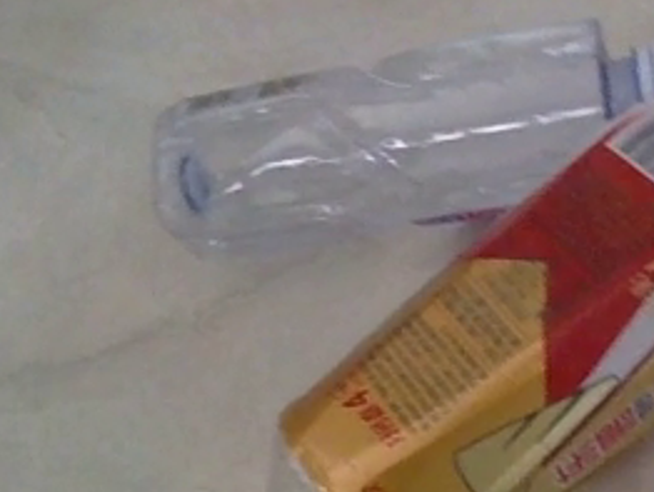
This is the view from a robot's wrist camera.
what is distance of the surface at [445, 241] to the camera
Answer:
342 millimetres
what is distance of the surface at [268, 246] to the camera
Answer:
354 millimetres
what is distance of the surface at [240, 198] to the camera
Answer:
338 millimetres
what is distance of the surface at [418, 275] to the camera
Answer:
338 millimetres
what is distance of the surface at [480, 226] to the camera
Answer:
339 millimetres
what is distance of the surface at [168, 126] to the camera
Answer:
348 millimetres
